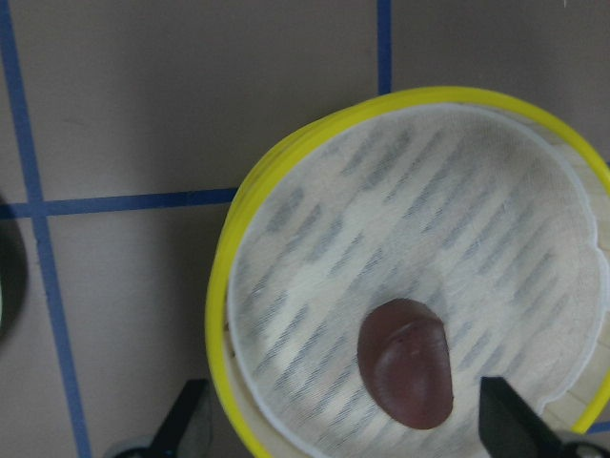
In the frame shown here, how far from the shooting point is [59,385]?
322 mm

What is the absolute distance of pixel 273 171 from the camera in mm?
188

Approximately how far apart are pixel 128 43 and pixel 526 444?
0.298 metres

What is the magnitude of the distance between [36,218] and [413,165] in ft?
0.816

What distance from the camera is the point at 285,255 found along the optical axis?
232mm

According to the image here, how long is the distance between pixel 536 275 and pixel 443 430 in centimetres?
10.8

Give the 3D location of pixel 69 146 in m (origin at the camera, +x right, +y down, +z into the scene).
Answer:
(-0.159, -0.054, 0.291)

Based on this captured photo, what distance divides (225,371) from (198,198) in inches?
5.66

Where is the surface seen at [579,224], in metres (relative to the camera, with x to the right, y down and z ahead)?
(0.151, -0.002, 0.246)

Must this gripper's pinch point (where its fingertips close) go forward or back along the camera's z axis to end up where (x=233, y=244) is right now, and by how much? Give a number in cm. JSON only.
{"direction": "forward", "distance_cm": 2.9}

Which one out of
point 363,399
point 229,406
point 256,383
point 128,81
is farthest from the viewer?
point 128,81

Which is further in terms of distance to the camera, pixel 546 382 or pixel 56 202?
pixel 56 202

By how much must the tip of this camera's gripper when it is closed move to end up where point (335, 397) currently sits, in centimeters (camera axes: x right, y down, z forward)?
(0.4, 3.8, 9.2)

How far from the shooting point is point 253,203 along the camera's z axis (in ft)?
0.616

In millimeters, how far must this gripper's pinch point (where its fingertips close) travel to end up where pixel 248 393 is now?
82

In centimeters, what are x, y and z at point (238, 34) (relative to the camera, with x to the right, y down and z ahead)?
(-4.6, -12.8, 29.1)

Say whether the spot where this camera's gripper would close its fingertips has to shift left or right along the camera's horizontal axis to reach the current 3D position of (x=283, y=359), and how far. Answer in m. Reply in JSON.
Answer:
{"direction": "left", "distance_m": 0.026}

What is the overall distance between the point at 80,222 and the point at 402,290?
8.64 inches

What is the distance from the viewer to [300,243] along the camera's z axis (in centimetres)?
23.3

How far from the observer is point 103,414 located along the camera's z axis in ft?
1.089

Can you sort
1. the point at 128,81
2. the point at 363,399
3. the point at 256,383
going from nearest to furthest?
1. the point at 256,383
2. the point at 363,399
3. the point at 128,81

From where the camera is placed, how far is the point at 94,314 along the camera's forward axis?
1.036ft

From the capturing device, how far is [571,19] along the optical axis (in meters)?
0.320

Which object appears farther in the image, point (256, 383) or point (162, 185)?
point (162, 185)

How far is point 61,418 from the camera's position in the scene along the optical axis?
0.328 metres

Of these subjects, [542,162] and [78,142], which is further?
[78,142]

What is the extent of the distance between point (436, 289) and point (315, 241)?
7.5 centimetres
